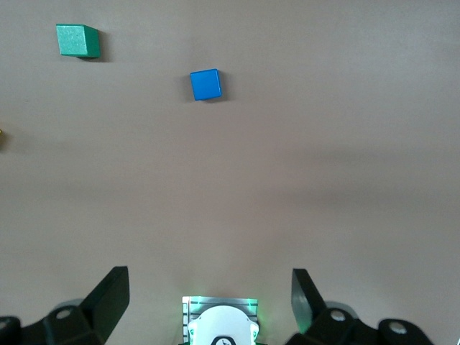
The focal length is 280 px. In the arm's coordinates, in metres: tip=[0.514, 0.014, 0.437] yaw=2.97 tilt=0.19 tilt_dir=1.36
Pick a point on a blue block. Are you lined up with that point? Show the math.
Blue block: pixel (205, 80)
Going straight down, the gripper lands at: (226, 139)
Error right in the image ≈ -0.035 m
Error up in the image ≈ 0.117 m
Image right, in the arm's axes = (cos(yaw), sin(yaw)) = (cos(2.97), sin(2.97)) = (-0.985, 0.171)
Image up, in the arm's axes = (-sin(yaw), cos(yaw)) = (-0.171, -0.985)
Move = error right × image right + error up × image up = -0.035 × (-0.985, 0.171) + 0.117 × (-0.171, -0.985) = (0.014, -0.121) m
Goal = tip + move = (0.514, 0.014) + (0.014, -0.121) = (0.528, -0.107) m
Distance to move = √(0.014² + (-0.121)²) = 0.122 m
Lined up (within 0.02 m)? 0.122 ≥ 0.02, so no
